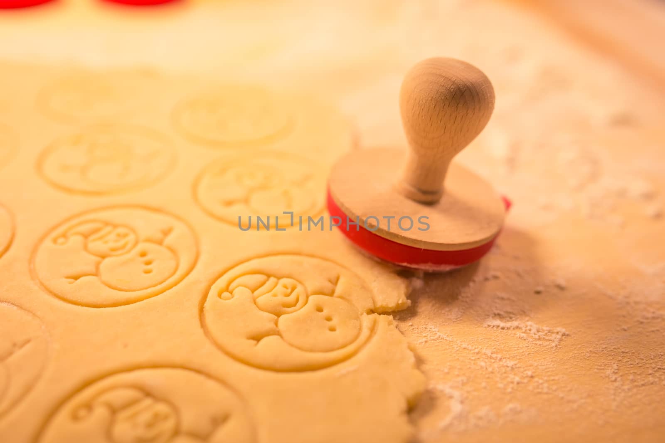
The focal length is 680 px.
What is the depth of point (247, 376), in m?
0.223
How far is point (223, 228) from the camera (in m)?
0.279
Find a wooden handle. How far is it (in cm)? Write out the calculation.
Location: (439, 121)
Edges: (415, 200), (458, 59)
Size in pixels = √((458 − 415)² + (200 − 59)²) = 147 px
Real size ≈ 5.4 cm
Depth = focal length × real size / size in pixels = 680 × 5.4 / 147 = 25.0 cm
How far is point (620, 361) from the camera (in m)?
0.249
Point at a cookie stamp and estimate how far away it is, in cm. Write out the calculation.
Location: (289, 313)
Edges: (201, 312), (375, 314)
Size in pixels = √((375 − 201)² + (314 − 312)²) = 174 px
Real size ≈ 6.3 cm
Depth = focal length × real size / size in pixels = 680 × 6.3 / 174 = 24.6 cm
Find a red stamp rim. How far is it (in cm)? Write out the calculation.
Location: (408, 251)
Edges: (338, 227), (479, 259)
Size in pixels = √((479 − 338)² + (259 − 227)²) = 145 px
Real size ≈ 5.6 cm
Depth = focal length × real size / size in pixels = 680 × 5.6 / 145 = 26.3 cm
